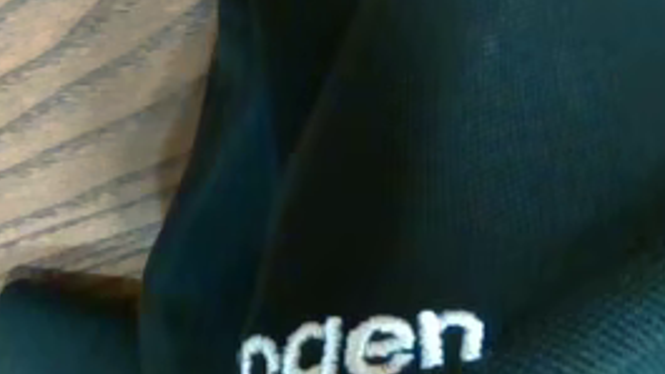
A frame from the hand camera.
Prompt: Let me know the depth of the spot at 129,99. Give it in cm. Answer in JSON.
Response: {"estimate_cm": 17}

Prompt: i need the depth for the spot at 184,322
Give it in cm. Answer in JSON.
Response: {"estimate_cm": 16}

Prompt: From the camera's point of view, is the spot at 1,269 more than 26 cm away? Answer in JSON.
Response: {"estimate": false}

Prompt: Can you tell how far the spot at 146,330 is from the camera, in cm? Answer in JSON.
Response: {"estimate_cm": 17}

